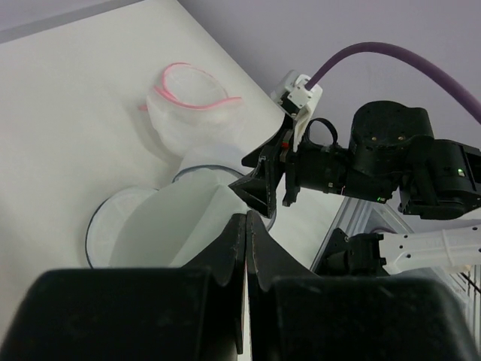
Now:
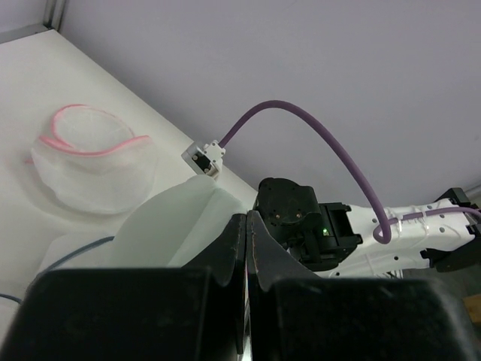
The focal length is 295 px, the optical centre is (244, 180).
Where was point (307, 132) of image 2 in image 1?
hidden
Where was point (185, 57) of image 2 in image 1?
[285, 23]
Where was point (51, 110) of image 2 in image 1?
[162, 65]
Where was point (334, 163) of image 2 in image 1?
hidden
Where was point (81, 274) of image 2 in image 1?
on the gripper
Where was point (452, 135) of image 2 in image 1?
out of view
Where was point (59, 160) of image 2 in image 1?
[167, 109]
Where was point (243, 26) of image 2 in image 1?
out of view
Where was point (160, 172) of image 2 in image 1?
[246, 133]
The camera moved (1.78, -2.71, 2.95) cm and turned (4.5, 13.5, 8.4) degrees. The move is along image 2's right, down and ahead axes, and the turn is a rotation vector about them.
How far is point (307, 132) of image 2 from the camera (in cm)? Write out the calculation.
Match in image 1: hidden, so can't triangulate
Depth by eye: about 73.0 cm
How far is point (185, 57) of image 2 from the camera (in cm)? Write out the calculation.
Match in image 1: (285, 23)
Lens distortion: small
Corrected for the turn = (285, 23) rotated by (-4.5, -13.5, -8.4) degrees = (194, 52)
Shift in x = 194 - 185 = 9 px, too small to triangulate
Depth by eye: about 68.8 cm
